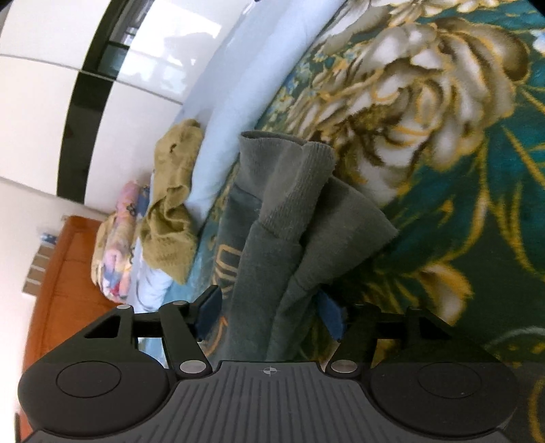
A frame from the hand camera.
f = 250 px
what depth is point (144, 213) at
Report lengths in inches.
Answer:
Approximately 49.7 inches
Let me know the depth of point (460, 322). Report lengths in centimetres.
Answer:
Approximately 8.1 centimetres
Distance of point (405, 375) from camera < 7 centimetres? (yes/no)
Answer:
Yes
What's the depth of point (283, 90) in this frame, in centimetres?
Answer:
Approximately 29.8 centimetres
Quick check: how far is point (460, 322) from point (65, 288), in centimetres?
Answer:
Approximately 163.7 centimetres
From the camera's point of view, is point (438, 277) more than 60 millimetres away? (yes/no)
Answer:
Yes
